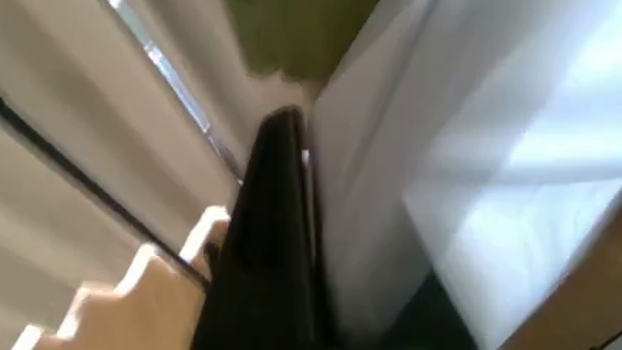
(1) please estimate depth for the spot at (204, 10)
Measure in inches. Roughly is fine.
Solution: roughly 31 in
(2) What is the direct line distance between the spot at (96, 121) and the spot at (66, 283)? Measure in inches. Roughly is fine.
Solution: roughly 21 in
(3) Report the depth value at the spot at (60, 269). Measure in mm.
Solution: roughly 1062 mm
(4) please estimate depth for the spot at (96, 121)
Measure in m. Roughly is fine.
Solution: roughly 0.82 m
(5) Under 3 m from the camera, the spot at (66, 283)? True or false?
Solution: true
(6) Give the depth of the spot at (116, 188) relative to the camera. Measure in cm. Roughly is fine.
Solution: roughly 94 cm
